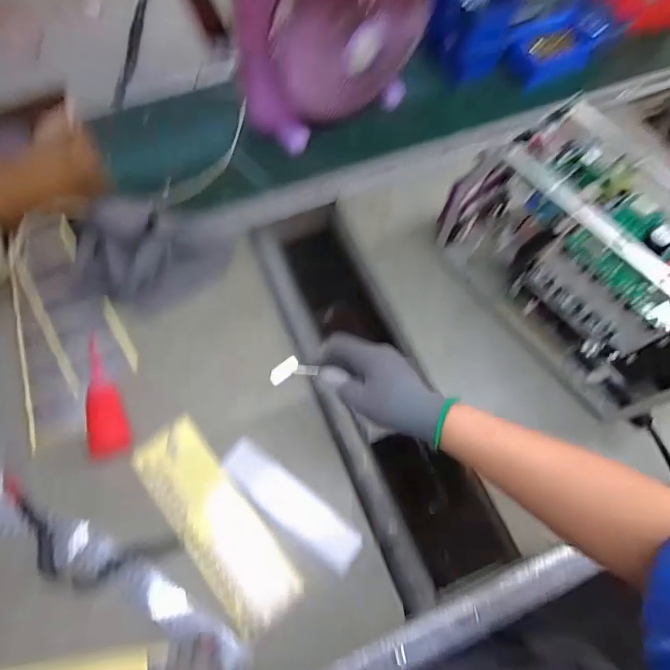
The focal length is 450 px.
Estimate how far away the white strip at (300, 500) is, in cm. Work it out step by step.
Edge pixels: (227, 452), (355, 559)
True size ≈ 21.0 cm
Size in pixels = √((355 - 227)² + (559 - 452)²) = 167 px
Distance from the camera = focal length · true size / size in pixels = 450 · 21.0 / 167 = 56.6 cm
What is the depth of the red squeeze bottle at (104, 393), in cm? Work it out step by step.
Edge pixels: (92, 338), (107, 458)
True size ≈ 15.9 cm
Size in pixels = √((107 - 92)² + (458 - 338)²) = 121 px
Distance from the camera = focal length · true size / size in pixels = 450 · 15.9 / 121 = 59.1 cm
